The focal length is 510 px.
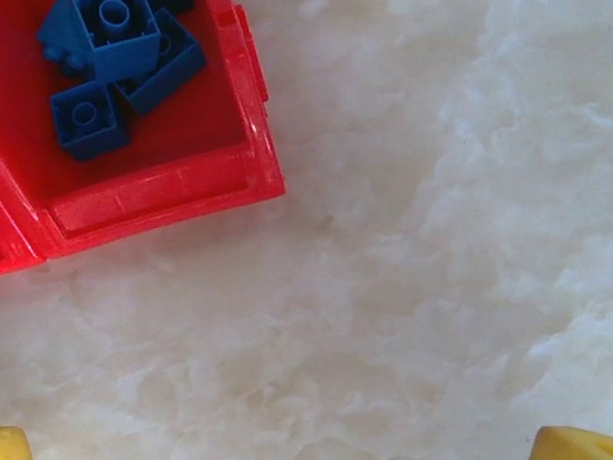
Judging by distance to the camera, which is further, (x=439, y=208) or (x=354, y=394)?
(x=439, y=208)

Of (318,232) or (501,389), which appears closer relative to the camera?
(501,389)

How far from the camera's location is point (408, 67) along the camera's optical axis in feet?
0.92

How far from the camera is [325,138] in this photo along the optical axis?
272 millimetres

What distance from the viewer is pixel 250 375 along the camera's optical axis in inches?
9.43

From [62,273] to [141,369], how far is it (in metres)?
0.07

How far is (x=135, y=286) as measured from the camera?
258 mm

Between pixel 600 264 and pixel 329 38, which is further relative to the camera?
pixel 329 38

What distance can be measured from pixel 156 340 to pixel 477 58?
22.2 centimetres

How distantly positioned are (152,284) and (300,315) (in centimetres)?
7.9

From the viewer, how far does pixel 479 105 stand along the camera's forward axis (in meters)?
0.27

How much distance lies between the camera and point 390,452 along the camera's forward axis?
0.736 ft

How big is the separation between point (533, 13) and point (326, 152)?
0.13 meters

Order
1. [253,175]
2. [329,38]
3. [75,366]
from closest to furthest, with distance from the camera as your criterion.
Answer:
[253,175]
[75,366]
[329,38]

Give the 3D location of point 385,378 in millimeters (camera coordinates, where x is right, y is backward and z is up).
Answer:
(37, -234, -69)

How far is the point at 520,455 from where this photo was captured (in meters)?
0.22

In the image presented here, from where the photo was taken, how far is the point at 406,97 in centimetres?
27.5

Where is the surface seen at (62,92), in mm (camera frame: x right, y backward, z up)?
(-128, -262, 72)

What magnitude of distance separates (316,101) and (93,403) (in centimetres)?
19.5

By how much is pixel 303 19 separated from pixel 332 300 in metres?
0.16

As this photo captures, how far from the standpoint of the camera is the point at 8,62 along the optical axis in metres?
0.23

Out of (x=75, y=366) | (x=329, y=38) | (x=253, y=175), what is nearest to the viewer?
(x=253, y=175)

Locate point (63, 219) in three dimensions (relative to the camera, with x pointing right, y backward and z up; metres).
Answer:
(-0.112, -0.227, 0.005)
